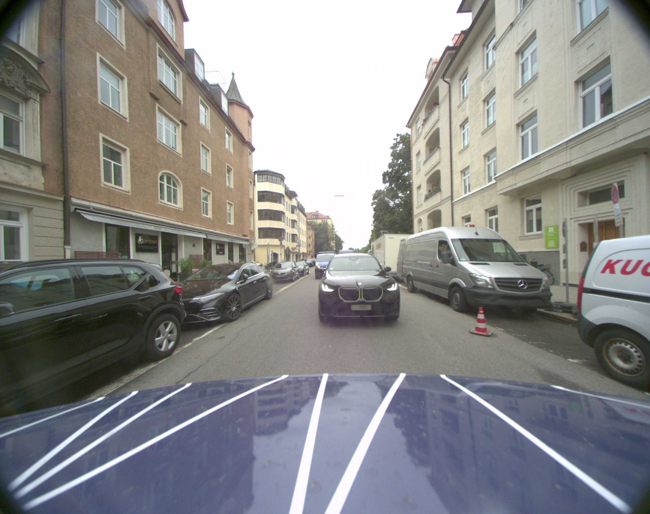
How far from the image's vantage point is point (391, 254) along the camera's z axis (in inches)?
534

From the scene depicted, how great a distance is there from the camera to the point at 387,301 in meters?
5.02

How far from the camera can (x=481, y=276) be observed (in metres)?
5.57

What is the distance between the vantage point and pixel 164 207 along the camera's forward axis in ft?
42.4

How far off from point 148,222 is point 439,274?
13.8 metres

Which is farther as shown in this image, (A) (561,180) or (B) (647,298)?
(A) (561,180)

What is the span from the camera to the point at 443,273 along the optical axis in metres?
6.99

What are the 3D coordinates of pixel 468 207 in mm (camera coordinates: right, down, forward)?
(10470, -3797, 16807)

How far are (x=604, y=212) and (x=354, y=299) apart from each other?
10306mm

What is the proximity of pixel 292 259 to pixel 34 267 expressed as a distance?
4254cm

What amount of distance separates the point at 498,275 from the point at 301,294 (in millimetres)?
7565

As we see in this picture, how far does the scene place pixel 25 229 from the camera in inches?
286

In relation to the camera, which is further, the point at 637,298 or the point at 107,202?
the point at 107,202

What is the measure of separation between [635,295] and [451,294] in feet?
13.4

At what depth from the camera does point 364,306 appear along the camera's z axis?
4952mm

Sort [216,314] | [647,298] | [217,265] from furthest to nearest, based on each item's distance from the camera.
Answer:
[217,265] → [216,314] → [647,298]

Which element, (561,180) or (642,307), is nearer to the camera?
(642,307)

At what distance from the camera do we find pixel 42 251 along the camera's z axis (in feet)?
24.7

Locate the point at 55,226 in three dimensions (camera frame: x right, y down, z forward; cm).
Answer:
(-934, -114, 787)

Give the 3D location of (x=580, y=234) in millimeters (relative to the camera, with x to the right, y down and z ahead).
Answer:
(10229, -1026, 9189)

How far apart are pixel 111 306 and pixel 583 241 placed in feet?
47.9

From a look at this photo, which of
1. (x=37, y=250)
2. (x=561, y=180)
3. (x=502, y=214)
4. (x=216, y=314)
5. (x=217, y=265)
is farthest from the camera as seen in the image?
(x=217, y=265)

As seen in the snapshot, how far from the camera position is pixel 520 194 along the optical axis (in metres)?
11.8
